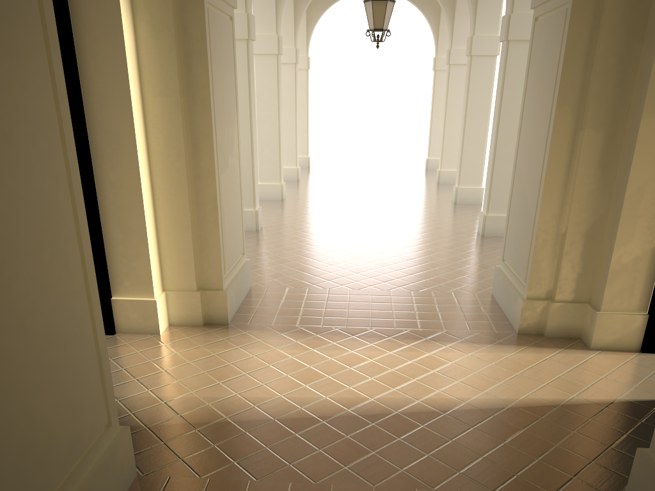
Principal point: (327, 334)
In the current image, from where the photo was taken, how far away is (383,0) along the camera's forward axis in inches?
329

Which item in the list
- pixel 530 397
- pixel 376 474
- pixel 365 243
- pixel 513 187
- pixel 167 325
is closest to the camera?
pixel 376 474

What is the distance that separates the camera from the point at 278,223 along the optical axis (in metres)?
12.4

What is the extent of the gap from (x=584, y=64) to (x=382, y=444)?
169 inches

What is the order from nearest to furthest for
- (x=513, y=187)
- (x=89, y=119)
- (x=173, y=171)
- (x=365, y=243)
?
(x=89, y=119) → (x=173, y=171) → (x=513, y=187) → (x=365, y=243)

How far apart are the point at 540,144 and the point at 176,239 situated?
4.24m

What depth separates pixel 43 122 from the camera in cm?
287

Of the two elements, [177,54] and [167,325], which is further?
[167,325]

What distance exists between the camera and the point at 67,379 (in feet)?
10.5

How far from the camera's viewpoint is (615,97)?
5612 millimetres

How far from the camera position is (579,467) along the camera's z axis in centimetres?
427

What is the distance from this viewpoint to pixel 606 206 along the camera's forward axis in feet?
19.8

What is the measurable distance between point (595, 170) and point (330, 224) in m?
7.13

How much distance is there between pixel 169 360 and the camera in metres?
5.92

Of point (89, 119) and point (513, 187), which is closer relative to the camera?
point (89, 119)

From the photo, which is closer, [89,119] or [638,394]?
[638,394]

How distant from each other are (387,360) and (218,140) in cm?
311

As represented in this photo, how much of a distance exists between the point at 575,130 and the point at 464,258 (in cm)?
407

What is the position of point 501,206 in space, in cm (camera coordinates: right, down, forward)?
(350, -258, 1124)

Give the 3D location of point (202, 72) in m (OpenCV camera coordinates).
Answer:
(-1.31, -2.74, 5.85)

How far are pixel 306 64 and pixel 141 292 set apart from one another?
1738 cm

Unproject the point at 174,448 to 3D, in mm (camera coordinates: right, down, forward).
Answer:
(-1212, 903, 4449)

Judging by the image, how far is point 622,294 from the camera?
6083 millimetres
